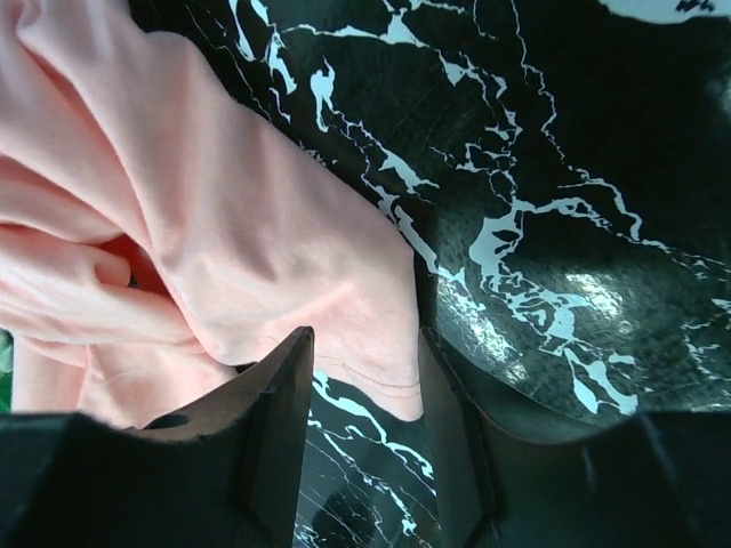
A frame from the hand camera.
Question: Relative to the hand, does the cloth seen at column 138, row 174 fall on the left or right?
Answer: left

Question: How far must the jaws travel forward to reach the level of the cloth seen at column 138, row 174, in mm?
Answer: 47 millimetres

